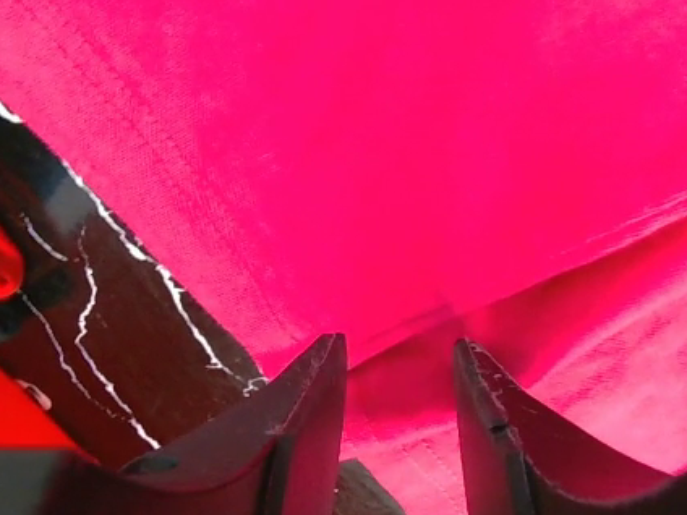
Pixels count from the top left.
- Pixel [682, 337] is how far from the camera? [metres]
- 0.133 metres
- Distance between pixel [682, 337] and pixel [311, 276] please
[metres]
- 0.089 metres
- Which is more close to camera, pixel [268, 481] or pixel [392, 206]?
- Pixel [268, 481]
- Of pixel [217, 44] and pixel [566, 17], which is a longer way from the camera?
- Pixel [217, 44]
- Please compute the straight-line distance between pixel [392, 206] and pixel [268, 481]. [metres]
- 0.079 metres
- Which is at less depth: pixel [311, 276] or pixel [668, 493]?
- Pixel [668, 493]
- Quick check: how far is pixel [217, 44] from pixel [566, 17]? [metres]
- 0.074 metres
